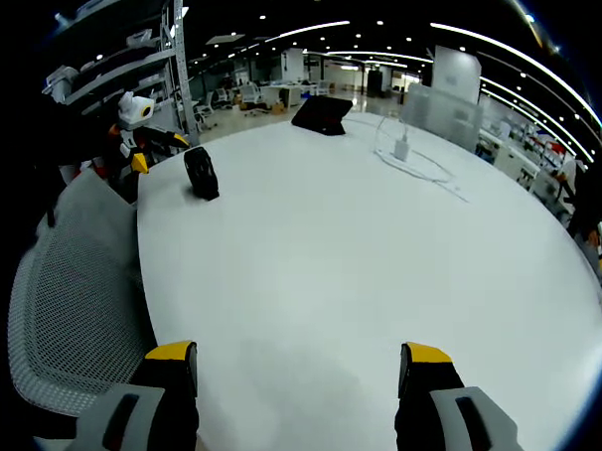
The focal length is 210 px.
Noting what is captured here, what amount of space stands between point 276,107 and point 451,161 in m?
3.79

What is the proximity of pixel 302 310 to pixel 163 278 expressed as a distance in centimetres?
18.1

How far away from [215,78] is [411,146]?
5.49m

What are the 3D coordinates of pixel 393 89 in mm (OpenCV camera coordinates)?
(2514, -3743, 4467)

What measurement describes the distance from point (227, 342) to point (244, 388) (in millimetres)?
50

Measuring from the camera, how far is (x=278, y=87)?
3464 mm

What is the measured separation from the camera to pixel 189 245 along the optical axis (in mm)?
266

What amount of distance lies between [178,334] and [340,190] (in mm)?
326

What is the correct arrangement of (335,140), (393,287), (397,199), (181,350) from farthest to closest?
1. (335,140)
2. (397,199)
3. (393,287)
4. (181,350)

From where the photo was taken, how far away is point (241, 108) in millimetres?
3800

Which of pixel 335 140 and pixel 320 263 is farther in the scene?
pixel 335 140

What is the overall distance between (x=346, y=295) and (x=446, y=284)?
0.454 ft

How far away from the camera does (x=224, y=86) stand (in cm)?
424.4

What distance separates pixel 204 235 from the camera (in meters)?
0.28

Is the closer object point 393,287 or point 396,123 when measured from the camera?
point 393,287

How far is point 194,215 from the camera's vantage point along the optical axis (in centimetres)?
31.8

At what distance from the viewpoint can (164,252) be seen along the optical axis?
0.26 meters

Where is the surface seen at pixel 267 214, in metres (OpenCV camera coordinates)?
(-0.050, -0.017, 0.315)

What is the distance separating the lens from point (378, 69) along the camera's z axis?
4258 millimetres

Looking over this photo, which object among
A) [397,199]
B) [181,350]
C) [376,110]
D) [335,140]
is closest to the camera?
[181,350]

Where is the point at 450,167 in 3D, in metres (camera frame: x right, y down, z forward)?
(0.435, -0.178, 0.486)

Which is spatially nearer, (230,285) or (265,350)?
(265,350)

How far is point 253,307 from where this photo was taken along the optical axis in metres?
0.20
